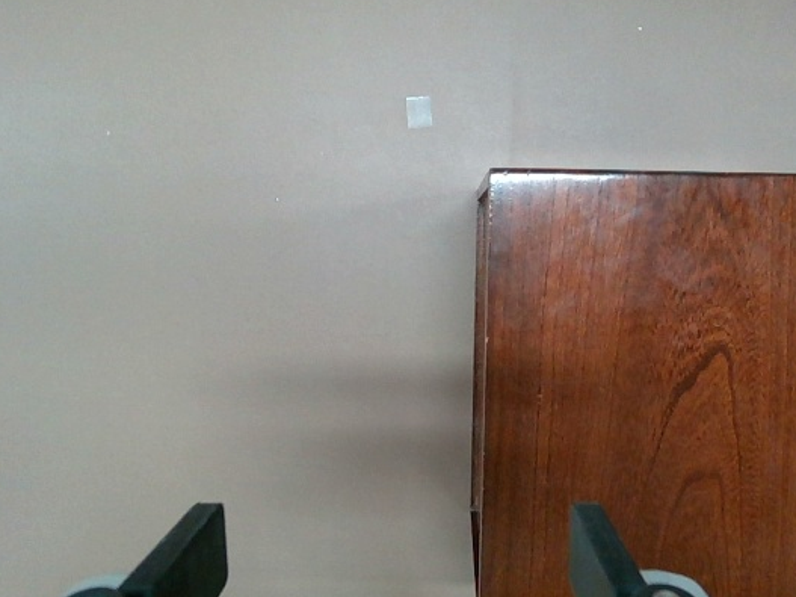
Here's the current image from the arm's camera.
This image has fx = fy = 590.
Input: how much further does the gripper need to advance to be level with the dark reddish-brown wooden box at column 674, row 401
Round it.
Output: 23 centimeters
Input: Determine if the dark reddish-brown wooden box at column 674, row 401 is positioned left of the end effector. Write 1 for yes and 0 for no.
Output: 0
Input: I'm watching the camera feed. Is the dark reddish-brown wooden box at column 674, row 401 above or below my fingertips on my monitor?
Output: above
